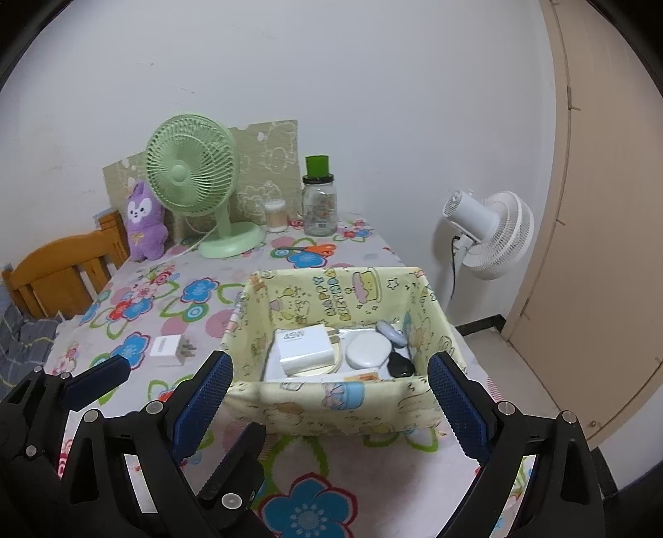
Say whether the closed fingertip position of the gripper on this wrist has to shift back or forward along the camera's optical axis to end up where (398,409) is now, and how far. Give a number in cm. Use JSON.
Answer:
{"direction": "forward", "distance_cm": 4.3}

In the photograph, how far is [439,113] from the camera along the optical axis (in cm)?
58.7

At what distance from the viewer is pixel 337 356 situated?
28.7 centimetres

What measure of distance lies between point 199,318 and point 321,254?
0.886ft

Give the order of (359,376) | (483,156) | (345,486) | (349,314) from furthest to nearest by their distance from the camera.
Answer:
(483,156), (349,314), (359,376), (345,486)

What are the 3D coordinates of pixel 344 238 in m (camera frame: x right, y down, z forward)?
(0.034, -0.105, 0.589)

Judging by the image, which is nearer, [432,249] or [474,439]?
[474,439]

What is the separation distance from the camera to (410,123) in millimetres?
599

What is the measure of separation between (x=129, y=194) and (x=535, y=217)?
1524 millimetres

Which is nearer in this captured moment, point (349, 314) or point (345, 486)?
point (345, 486)

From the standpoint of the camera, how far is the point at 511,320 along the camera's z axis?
44.06 inches

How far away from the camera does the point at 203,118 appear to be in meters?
0.345

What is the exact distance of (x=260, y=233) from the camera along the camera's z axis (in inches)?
23.61

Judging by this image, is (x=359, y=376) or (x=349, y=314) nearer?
(x=359, y=376)

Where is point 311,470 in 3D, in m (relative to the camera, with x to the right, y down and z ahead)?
(-0.016, 0.173, 0.189)

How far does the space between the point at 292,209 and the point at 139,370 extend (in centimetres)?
55.7

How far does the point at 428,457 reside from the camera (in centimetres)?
19.0

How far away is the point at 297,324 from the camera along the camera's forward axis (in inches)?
12.64

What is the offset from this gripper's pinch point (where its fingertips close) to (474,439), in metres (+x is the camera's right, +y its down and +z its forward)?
(0.046, 0.014, -0.068)

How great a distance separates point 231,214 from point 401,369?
60.6 cm

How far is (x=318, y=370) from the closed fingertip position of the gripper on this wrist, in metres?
0.150

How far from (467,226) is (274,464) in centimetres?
70.4

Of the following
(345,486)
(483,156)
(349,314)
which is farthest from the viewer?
(483,156)

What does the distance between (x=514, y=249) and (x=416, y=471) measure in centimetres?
60.1

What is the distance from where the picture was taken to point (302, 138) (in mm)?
587

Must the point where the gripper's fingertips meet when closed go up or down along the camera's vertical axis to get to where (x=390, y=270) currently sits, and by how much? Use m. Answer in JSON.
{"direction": "up", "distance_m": 0.051}

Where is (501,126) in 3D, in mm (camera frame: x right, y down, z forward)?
(605, -554, 615)
